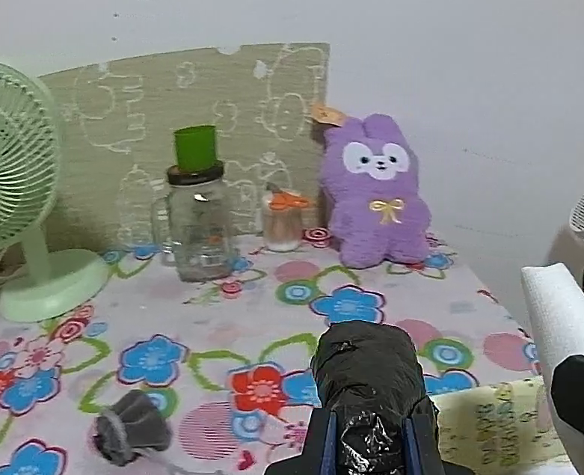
Looking at the black bag roll at pixel x=366, y=381 and the grey pouch at pixel x=133, y=428, the camera sits closer to the black bag roll.
Looking through the camera, the surface at x=107, y=269 is about 0.61 m away.
Seen from the camera, the surface at x=103, y=133 lies further off than the surface at x=150, y=341 by about 0.16 m.
The surface at x=580, y=75 appears at a camera distance of 0.66 m.
The segment joining the grey pouch at pixel x=133, y=428 and the black bag roll at pixel x=366, y=381 has a length of 0.25 m.
Comparing the surface at x=230, y=394 and the surface at x=317, y=7, the smaller distance from the camera belongs to the surface at x=230, y=394.
The straight-line distance between the surface at x=103, y=133 and the surface at x=230, y=394 is 0.44 m.
A straight line from the surface at x=580, y=75 to the surface at x=317, y=7 would be 0.47 m long.
